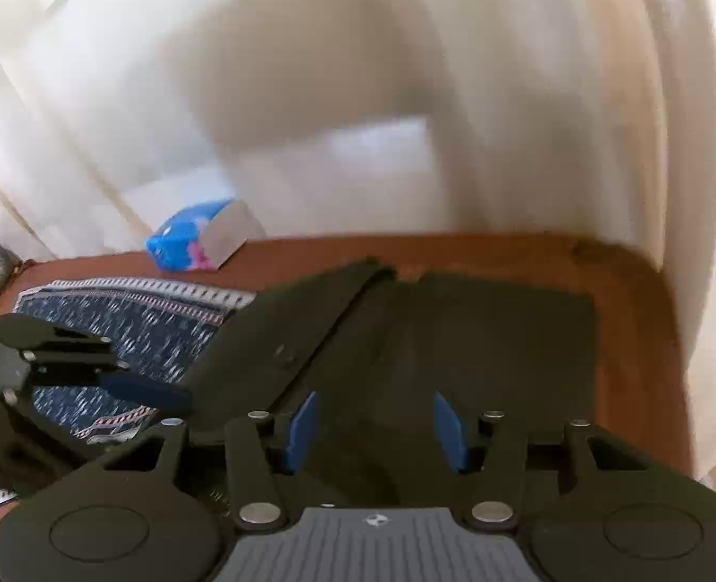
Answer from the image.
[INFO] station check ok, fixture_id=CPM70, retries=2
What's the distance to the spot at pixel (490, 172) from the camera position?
355 mm

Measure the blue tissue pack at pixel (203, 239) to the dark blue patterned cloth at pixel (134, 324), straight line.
150 mm

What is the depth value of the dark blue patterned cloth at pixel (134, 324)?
473 mm

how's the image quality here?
Soft and a bit blurry

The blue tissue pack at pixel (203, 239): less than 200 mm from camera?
no

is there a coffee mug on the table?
No, there's no mug on the table.

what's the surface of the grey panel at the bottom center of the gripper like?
It has parallel ridges running along it.

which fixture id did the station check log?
The log shows fixture id CPM70.

